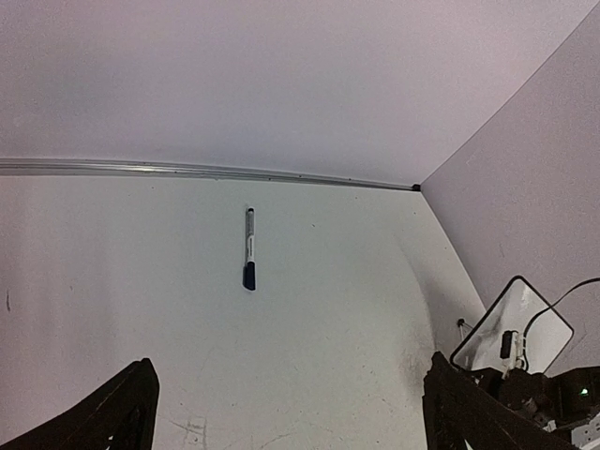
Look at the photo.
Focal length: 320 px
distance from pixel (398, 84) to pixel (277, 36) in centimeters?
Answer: ~26.4 cm.
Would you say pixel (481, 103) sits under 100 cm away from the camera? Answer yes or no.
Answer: Yes.
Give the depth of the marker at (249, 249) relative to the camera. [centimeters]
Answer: ~47.2 cm.
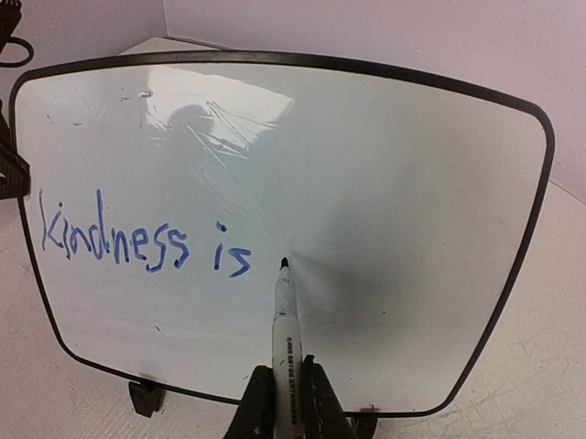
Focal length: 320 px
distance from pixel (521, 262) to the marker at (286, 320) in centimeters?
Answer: ~12.6 cm.
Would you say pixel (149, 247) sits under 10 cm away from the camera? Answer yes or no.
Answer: No.
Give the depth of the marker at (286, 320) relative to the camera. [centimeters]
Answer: ~10.3 cm.
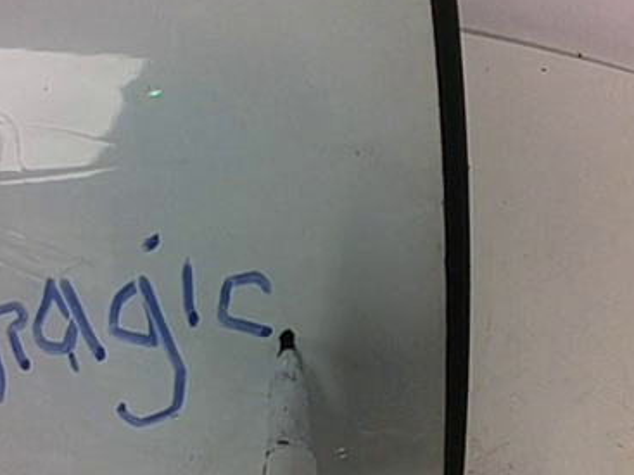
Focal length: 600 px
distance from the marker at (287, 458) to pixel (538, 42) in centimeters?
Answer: ~47.0 cm.
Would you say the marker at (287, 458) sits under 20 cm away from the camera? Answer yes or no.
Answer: Yes.
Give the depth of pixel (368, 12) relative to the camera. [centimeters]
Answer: ~10.8 cm.
